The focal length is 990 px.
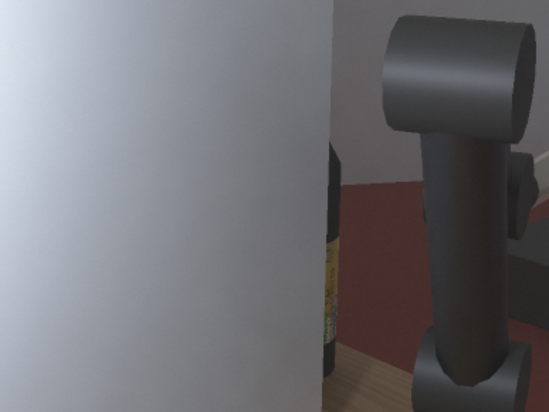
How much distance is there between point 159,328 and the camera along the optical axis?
0.639m

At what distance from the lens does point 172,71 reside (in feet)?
1.990

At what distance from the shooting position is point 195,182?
651mm

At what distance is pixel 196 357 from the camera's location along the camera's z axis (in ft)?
2.258
